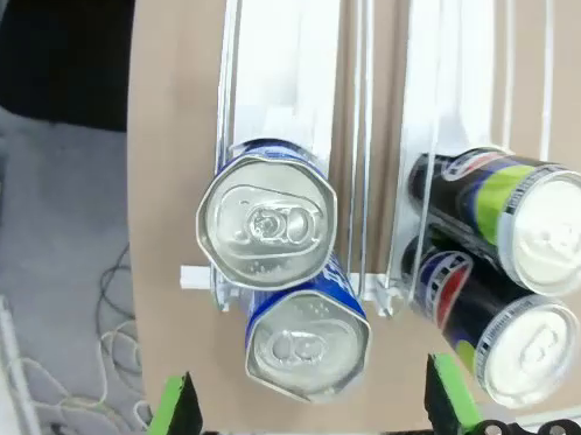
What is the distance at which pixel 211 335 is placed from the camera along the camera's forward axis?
31.1 cm

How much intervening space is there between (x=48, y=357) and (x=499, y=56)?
1.55 m

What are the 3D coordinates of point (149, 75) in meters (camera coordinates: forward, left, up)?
(0.271, 0.097, 0.100)

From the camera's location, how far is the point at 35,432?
1.29 meters

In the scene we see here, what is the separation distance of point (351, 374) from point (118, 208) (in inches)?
45.86

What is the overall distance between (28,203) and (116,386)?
0.69 m

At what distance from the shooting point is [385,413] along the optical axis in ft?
1.09

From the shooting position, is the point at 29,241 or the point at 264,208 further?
the point at 29,241

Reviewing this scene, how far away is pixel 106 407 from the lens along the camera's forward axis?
132.2 centimetres

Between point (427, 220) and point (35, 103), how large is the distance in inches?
31.58

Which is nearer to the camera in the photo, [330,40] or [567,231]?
[567,231]

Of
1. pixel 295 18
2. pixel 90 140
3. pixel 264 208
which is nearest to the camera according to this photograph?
pixel 264 208

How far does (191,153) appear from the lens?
283mm

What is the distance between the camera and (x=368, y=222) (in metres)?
0.30

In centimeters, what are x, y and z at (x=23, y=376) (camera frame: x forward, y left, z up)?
(128.2, 100.6, -56.8)

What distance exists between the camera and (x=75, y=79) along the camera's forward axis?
28.62 inches

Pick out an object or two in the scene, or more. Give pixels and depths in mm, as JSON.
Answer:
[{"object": "dispenser", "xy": [292, 61], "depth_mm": 271}]

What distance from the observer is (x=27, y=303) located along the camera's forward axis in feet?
4.06
